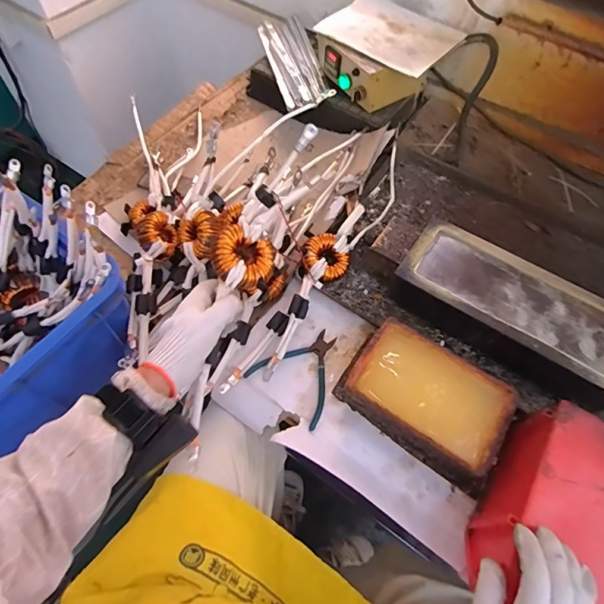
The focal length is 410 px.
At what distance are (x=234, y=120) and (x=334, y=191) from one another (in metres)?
0.354

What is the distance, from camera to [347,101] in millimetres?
871

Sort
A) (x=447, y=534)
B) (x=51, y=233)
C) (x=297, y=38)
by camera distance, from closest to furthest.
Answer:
(x=447, y=534) → (x=51, y=233) → (x=297, y=38)

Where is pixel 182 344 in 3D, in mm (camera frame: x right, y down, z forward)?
(-126, 45, 435)

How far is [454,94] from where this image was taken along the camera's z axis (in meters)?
0.963

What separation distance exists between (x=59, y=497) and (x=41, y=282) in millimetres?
452

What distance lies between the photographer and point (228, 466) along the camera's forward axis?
595 millimetres

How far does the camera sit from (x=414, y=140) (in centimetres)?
91.0

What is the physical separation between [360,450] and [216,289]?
295mm

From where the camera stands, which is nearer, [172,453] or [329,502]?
[172,453]

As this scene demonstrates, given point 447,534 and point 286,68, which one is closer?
point 447,534

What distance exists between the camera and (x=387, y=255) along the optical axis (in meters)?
0.649

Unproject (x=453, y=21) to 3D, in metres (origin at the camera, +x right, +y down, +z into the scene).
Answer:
(0.317, -0.588, 0.863)

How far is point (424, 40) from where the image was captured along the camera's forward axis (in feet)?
2.762

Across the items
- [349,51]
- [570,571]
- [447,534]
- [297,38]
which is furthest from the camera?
[297,38]

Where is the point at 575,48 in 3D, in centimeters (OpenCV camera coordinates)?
(50.5, -46.9, 76.1)

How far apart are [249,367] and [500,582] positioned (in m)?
0.387

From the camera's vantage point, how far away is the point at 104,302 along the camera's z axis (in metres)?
0.549

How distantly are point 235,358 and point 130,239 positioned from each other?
1.124 feet

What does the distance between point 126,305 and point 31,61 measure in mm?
1187

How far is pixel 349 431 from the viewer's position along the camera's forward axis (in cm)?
57.8

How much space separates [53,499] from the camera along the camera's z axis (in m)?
0.346

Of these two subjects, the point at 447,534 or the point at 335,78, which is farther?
the point at 335,78
